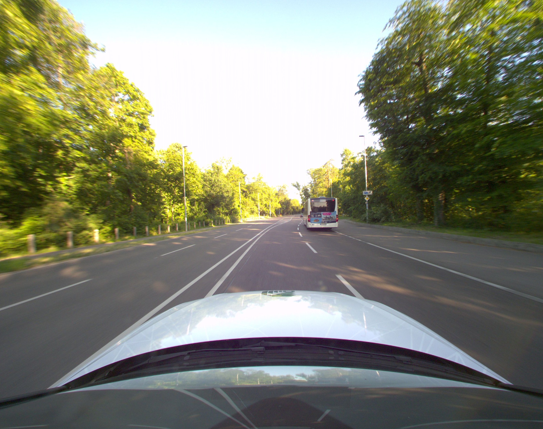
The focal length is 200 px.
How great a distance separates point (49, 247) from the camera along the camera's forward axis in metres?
12.0

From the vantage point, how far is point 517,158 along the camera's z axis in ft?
33.3

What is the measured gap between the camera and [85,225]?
1318cm

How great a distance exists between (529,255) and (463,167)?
7671mm

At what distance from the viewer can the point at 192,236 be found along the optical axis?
15.8 metres

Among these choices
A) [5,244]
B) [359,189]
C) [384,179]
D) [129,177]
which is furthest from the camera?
[359,189]

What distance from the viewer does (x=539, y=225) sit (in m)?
8.86

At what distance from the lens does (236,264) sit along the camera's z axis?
21.5 feet

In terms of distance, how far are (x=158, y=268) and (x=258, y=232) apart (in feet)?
39.0

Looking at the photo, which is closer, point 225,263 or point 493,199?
point 225,263

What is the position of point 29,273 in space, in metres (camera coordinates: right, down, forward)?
(-7.06, 1.69, 6.10)

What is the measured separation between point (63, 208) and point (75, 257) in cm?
615

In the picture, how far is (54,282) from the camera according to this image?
5.19m

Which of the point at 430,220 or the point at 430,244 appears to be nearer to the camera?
the point at 430,244

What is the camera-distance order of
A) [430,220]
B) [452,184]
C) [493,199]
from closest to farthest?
[493,199] → [452,184] → [430,220]

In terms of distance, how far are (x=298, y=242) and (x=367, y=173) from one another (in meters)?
22.6

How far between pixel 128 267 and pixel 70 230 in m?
9.26

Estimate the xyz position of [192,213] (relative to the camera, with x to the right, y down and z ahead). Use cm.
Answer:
(-1497, -13, 3914)

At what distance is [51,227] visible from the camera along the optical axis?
11963 mm

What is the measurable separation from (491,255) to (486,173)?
758 cm

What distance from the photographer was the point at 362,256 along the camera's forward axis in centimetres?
724

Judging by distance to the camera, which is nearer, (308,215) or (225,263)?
(225,263)

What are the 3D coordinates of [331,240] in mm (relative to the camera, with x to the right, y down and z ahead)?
(3462, 1484, 11712)
